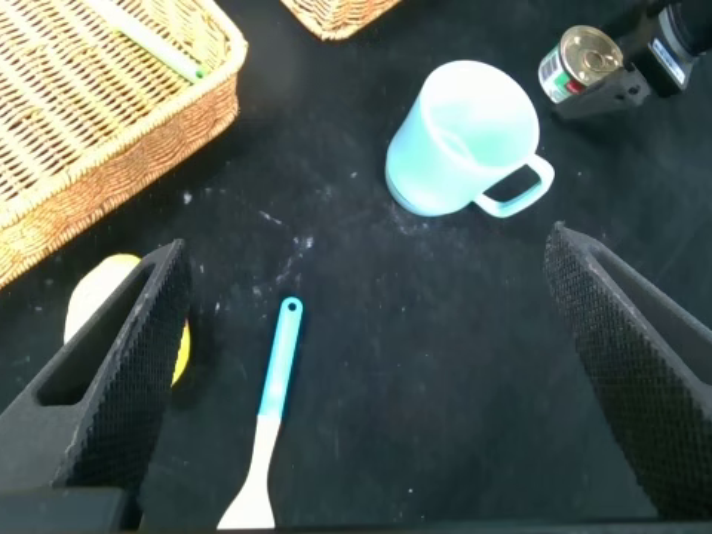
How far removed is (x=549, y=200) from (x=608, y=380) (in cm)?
34.8

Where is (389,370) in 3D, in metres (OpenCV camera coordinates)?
(0.023, 0.072, 0.337)

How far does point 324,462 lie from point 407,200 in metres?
0.194

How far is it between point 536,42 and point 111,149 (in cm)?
40.2

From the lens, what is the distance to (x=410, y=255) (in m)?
0.366

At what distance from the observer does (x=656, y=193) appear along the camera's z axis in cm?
45.3

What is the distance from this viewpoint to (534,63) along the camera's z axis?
45.8 centimetres

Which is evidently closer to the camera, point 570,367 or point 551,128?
point 570,367

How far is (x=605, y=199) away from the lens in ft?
1.427

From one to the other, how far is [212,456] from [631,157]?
440 millimetres

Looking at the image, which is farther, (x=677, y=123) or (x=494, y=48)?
(x=677, y=123)

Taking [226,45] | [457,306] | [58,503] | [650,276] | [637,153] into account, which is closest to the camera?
[58,503]

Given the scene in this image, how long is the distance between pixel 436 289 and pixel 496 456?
124 millimetres

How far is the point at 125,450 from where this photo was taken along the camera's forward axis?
82 mm

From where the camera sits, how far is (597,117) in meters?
0.459

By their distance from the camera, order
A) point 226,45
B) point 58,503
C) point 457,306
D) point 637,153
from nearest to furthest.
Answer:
point 58,503, point 226,45, point 457,306, point 637,153

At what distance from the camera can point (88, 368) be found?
0.082 m

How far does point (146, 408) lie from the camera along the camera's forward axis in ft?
0.299

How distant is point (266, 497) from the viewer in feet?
0.952

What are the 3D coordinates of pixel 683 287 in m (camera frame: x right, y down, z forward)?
(0.285, 0.017, 0.432)

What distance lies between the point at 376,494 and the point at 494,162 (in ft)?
0.769

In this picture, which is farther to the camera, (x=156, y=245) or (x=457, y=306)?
(x=457, y=306)

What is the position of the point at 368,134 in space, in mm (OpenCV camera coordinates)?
(10, -107, 386)
